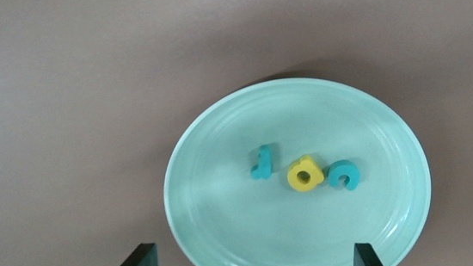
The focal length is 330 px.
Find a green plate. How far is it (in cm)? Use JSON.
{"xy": [259, 245], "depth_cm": 27.9}
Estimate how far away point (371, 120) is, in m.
0.23
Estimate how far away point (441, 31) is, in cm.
22.5
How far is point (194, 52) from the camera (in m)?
0.23
